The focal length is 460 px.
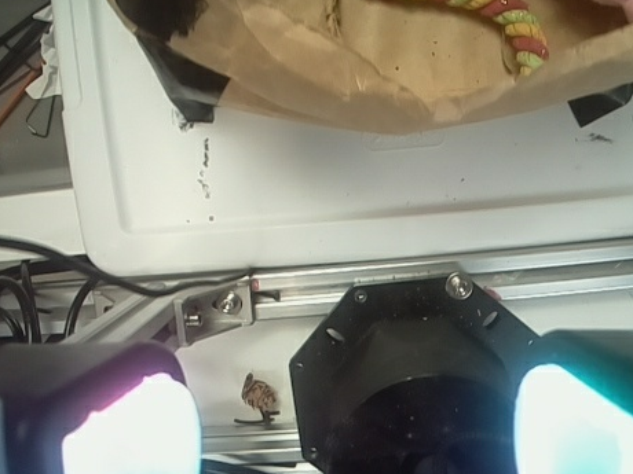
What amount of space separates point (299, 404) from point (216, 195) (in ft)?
0.467

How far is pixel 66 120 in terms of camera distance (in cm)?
28.1

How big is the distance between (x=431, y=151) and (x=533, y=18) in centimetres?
9.1

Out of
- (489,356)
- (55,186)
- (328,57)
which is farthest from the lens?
(55,186)

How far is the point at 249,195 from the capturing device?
28.1 cm

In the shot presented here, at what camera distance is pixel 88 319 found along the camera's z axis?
302mm

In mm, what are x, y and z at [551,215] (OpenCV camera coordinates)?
(141, -13, 264)

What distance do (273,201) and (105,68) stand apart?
5.23 inches

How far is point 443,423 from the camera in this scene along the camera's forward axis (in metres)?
0.208

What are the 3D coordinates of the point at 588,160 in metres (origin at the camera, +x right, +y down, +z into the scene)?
(0.163, -0.046, 0.259)

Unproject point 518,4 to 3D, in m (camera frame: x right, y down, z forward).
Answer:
(0.110, -0.127, 0.232)

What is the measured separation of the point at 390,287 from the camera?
0.272 m

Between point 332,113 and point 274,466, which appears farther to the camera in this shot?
point 274,466

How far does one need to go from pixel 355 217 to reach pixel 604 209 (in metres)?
0.151

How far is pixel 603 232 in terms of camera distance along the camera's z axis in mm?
262

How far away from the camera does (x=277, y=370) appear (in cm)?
32.7

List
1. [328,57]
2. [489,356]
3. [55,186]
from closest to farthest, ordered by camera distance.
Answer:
[328,57] < [489,356] < [55,186]

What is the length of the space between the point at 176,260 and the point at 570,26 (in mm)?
273

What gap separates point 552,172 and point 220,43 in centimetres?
20.8

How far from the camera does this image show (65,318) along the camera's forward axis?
1.012 ft

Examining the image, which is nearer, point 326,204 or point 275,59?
point 275,59

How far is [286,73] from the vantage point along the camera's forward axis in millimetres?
147

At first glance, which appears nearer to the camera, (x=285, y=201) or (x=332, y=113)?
(x=332, y=113)
